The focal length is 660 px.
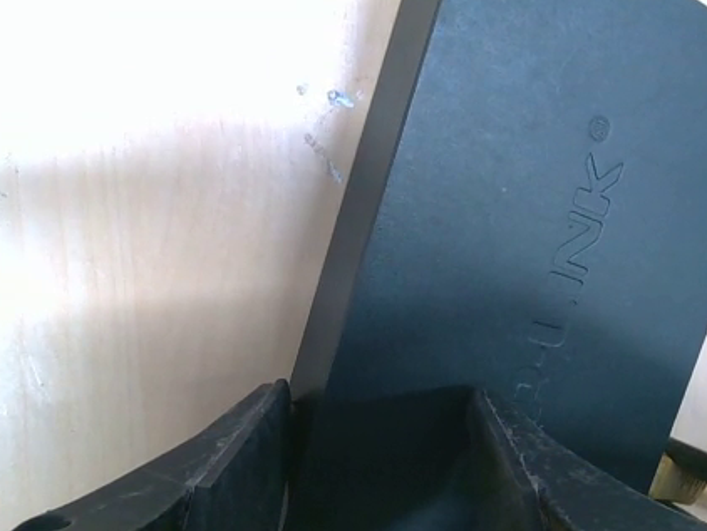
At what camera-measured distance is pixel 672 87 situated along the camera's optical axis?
14.3cm

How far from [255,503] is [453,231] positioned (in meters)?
0.065

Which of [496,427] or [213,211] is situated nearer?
[496,427]

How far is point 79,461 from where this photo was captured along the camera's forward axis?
0.144 metres

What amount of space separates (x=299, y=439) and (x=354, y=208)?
0.051 meters

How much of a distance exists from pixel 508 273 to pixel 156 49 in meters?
0.085

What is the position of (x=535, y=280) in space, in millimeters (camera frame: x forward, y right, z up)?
(141, 40, -3)

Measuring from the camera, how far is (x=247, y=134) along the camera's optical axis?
0.479 feet

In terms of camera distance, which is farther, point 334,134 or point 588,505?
point 334,134

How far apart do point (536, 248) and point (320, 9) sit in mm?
69

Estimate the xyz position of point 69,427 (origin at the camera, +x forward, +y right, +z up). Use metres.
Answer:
(0.143, -0.061, -0.035)

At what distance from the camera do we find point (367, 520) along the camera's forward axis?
14.2cm

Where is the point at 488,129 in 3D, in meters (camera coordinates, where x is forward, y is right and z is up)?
(0.133, 0.027, 0.027)

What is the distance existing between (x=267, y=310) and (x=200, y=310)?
15 mm

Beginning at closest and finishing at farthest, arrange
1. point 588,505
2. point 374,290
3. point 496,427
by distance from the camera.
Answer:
point 588,505 → point 496,427 → point 374,290

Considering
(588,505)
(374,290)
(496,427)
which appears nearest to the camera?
(588,505)

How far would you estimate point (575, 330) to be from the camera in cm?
14.7

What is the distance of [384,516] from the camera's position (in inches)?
5.63

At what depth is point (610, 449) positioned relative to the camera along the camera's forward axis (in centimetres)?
15.9

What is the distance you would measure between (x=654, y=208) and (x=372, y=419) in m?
0.080

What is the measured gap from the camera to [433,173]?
5.17 inches

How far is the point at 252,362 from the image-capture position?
0.502 feet

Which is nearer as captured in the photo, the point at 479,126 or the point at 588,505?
the point at 588,505
